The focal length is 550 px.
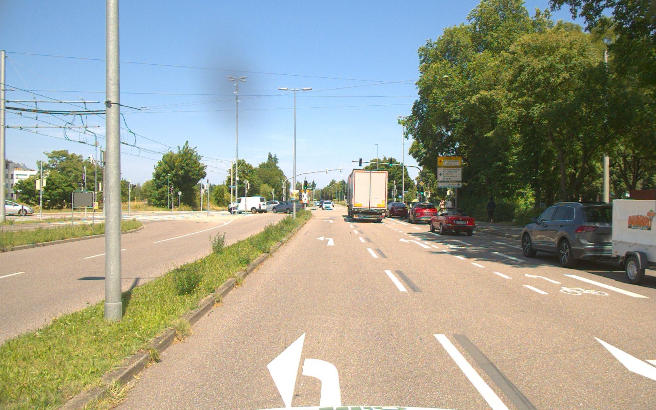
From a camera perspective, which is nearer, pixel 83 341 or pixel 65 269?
pixel 83 341

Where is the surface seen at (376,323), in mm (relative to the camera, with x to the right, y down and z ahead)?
(557, 1488, 7069)

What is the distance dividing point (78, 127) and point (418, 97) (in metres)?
28.3

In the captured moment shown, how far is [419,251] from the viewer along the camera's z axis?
1780 centimetres

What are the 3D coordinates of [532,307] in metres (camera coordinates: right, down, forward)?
(3.02, 1.53, 8.38)

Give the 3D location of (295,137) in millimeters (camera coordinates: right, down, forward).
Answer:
(-2633, -4188, 37788)

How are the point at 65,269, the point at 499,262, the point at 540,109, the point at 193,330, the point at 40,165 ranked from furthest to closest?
the point at 40,165 > the point at 540,109 > the point at 499,262 > the point at 65,269 > the point at 193,330

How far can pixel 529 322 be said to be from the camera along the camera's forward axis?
286 inches

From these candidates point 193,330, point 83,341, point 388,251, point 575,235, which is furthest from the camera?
point 388,251

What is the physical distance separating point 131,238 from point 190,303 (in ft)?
56.9

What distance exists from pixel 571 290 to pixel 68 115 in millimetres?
26702

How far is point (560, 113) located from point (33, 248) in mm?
23945

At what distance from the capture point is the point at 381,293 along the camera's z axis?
9.40 m

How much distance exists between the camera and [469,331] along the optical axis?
6752 millimetres

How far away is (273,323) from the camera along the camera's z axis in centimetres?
699

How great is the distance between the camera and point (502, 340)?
20.7 feet

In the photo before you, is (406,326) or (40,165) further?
(40,165)

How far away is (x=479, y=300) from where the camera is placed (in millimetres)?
8791

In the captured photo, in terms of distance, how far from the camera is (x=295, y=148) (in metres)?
37.8

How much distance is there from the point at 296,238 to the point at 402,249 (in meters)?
5.82

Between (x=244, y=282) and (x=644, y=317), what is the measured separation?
21.2 ft

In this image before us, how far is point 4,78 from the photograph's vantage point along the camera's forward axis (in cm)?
3406
